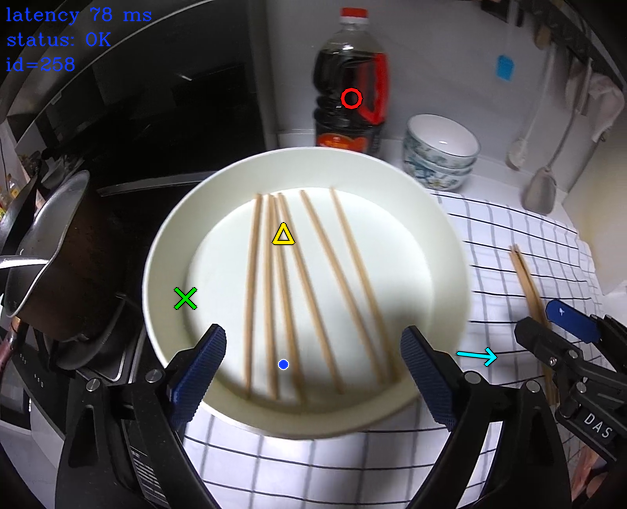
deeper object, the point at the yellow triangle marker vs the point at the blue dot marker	the point at the yellow triangle marker
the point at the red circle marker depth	242 millimetres
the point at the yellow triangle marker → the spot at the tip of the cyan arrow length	285 millimetres
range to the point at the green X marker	223 millimetres
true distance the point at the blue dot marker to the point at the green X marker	123 millimetres
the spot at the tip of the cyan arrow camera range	201 millimetres
